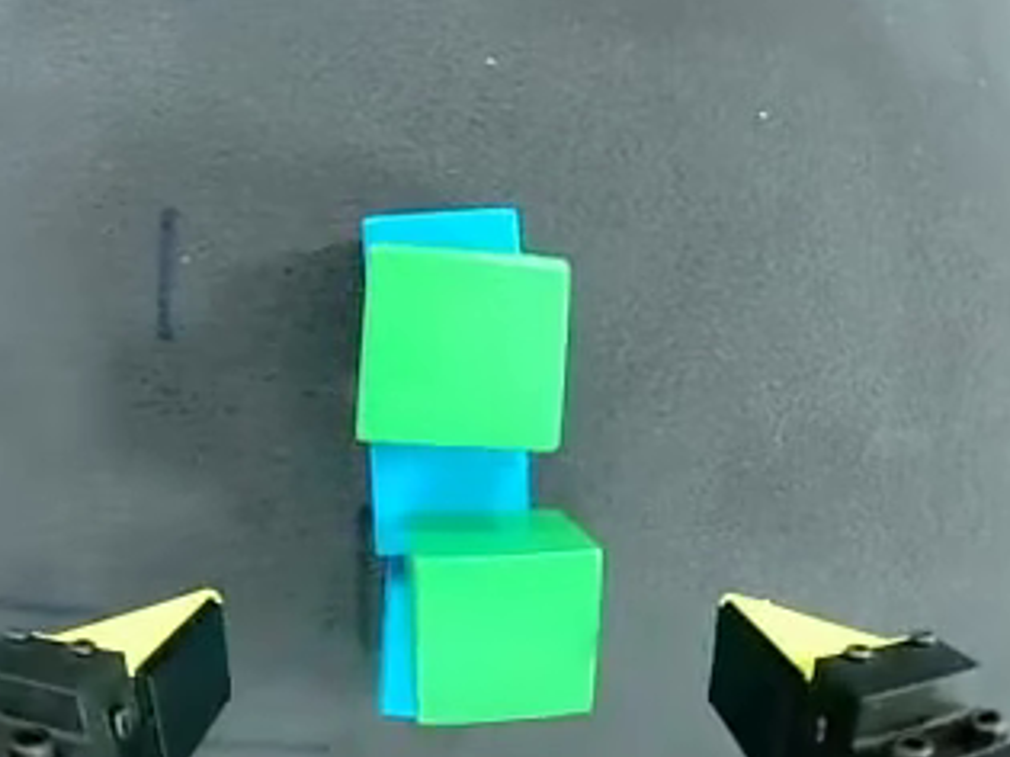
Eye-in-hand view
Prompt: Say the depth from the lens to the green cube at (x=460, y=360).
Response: approx. 4 in

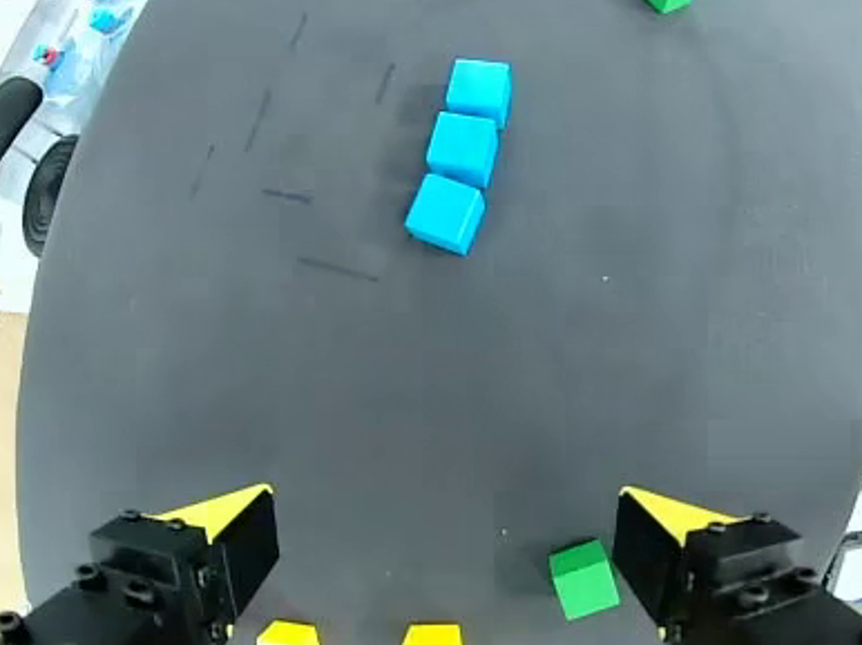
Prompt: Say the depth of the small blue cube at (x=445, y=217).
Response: approx. 9 in

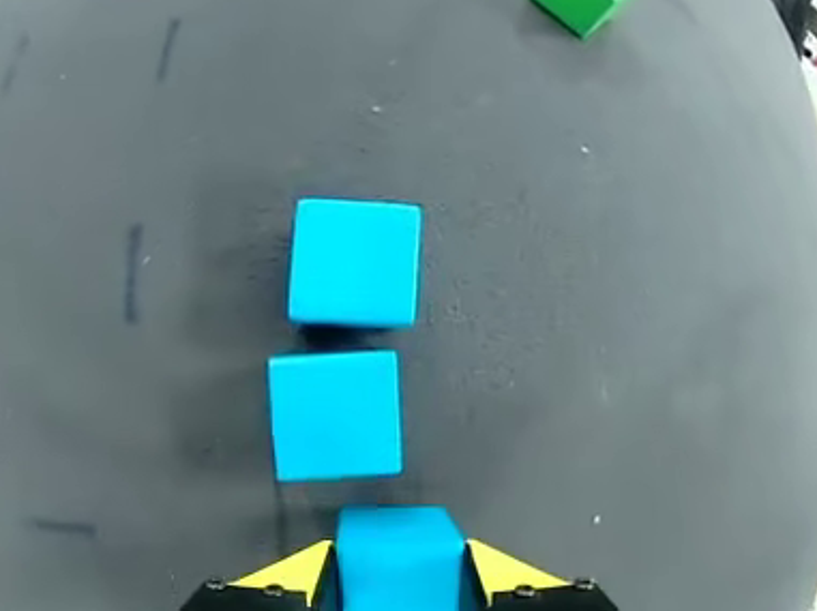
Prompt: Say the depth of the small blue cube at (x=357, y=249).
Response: approx. 4 in

